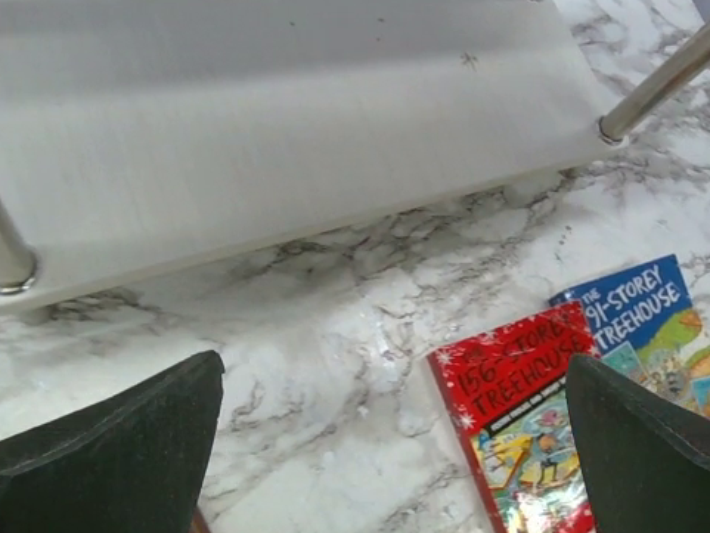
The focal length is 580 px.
Moving the red book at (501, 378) away from the photo's centre by pulling: which side is the puller on, left or right?
right
With the gripper at the image centre, which of its sides is less likely to bump the red book, left or right?
left
